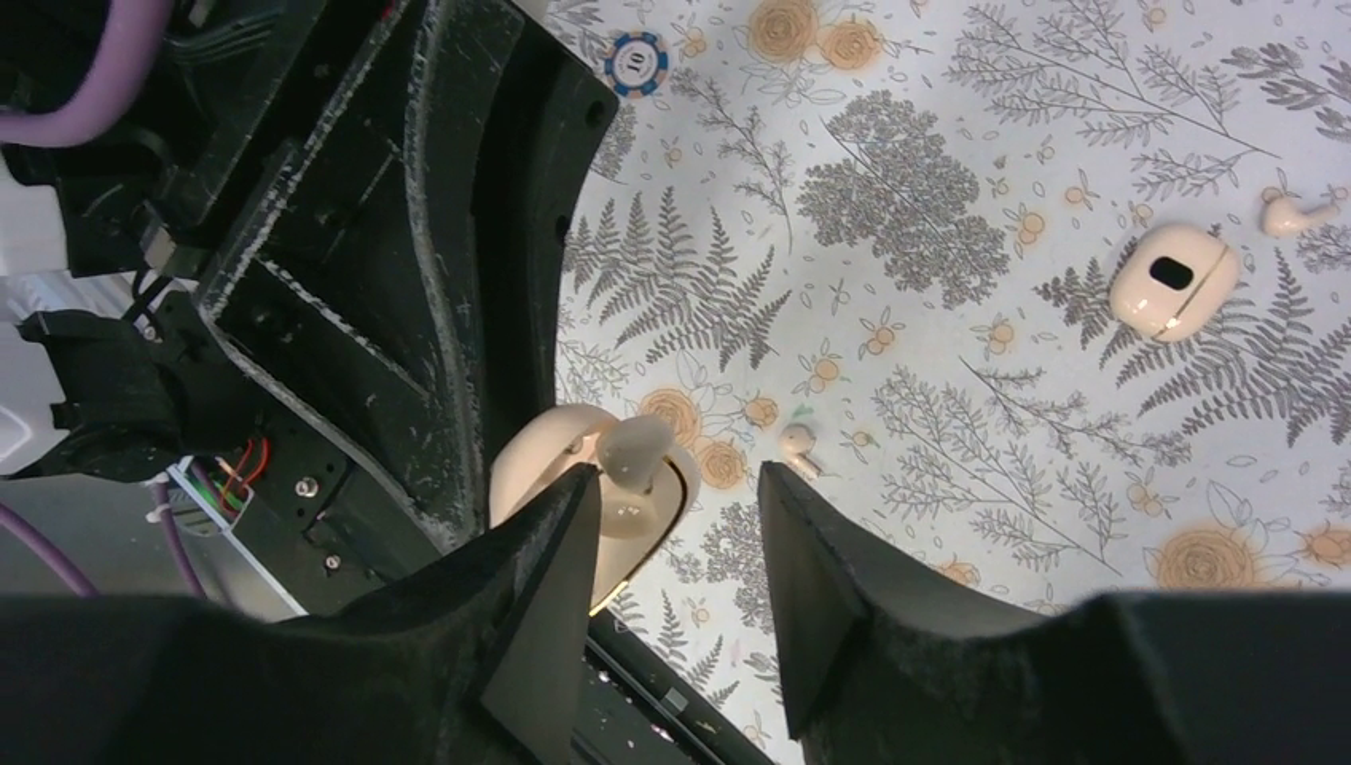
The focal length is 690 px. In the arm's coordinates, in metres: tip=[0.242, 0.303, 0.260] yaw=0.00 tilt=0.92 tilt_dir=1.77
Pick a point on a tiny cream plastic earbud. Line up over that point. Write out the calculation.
Tiny cream plastic earbud: pixel (795, 439)
Spot straight below the gripper: (693, 469)
Gap right in the image: about -0.001 m
Gap up in the image: about -0.005 m, after correcting for the viewing angle (in raw pixels, the point is above the landing spot)
Image right, in the arm's axes = (cos(yaw), sin(yaw)) = (cos(0.00), sin(0.00)) = (1.000, 0.000)
Image up, in the arm's axes = (-sin(yaw), cos(yaw)) = (0.000, 1.000)
Move = gap right * image right + gap up * image up = -0.001 * (1.000, 0.000) + (-0.005) * (0.000, 1.000) = (-0.001, -0.005) m
New position = tip + move = (0.242, 0.303) + (-0.001, -0.005) = (0.241, 0.298) m
Distance to move = sqrt((-0.001)^2 + (-0.005)^2) = 0.005 m
Already lined up (within 0.02 m)? 0.005 < 0.02, so yes
